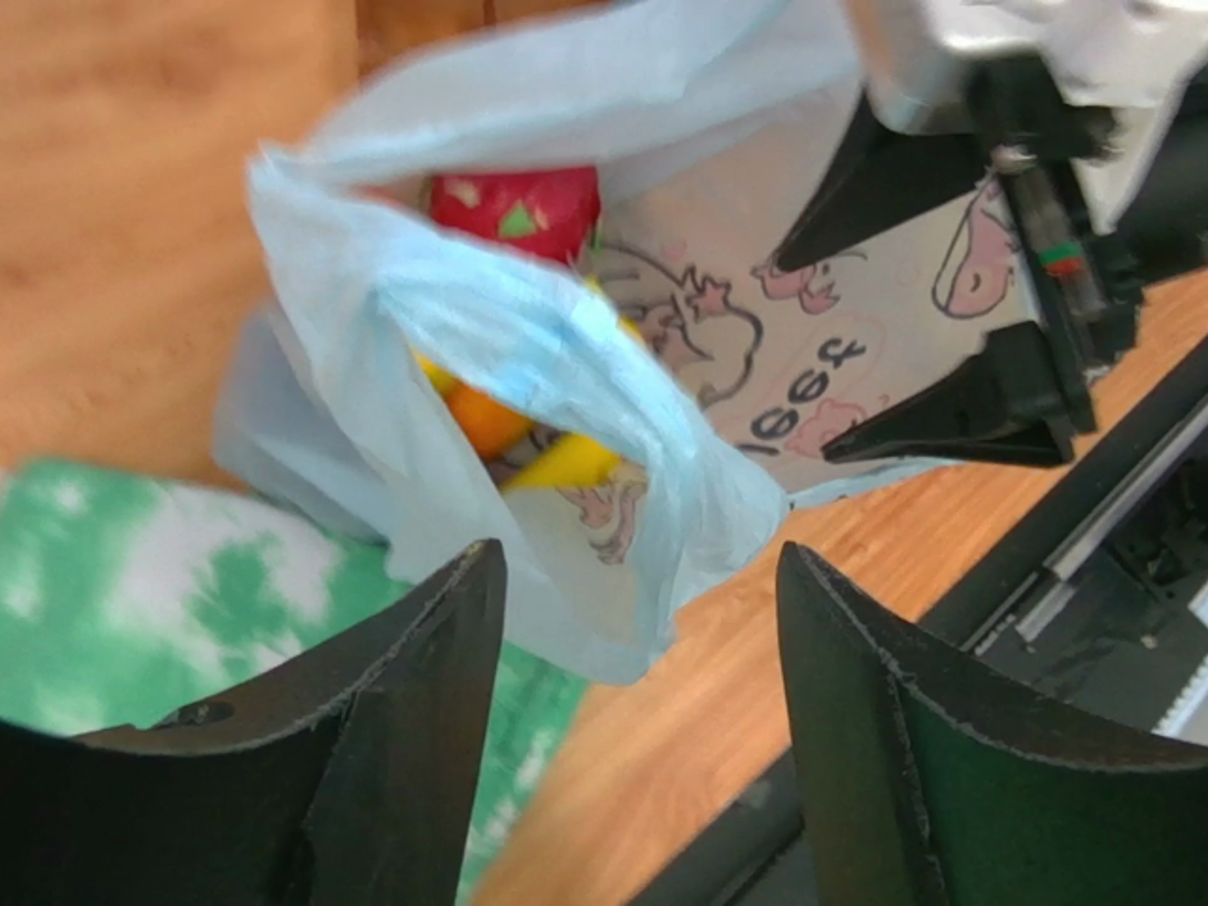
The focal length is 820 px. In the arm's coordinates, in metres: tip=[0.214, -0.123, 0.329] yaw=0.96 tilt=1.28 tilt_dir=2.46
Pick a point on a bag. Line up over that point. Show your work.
Bag: pixel (691, 93)
Going straight down, the gripper lands at: (520, 710)
Gap right in the image ≈ 0.051 m
Gap up in the image ≈ 0.265 m
Image right, in the arm's axes = (cos(yaw), sin(yaw)) = (cos(0.96), sin(0.96)) = (0.574, 0.819)
Image up, in the arm's axes = (-sin(yaw), cos(yaw)) = (-0.819, 0.574)
Move = gap right × image right + gap up × image up = 0.051 × (0.574, 0.819) + 0.265 × (-0.819, 0.574) = (-0.188, 0.194) m
Target = tip + move = (0.214, -0.123) + (-0.188, 0.194) = (0.026, 0.071) m
Length of the move = √((-0.188)² + 0.194²) = 0.270 m
Lined up before moving (within 0.02 m)? 0.270 ≥ 0.02, so no
